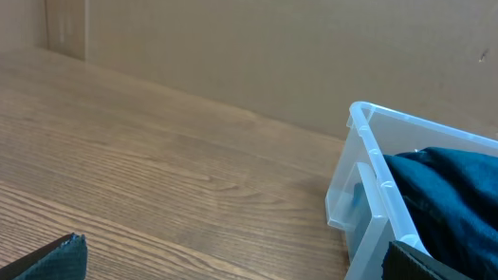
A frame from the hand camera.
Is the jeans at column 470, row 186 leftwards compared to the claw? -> No.
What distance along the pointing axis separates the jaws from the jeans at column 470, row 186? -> About 16.2 centimetres.
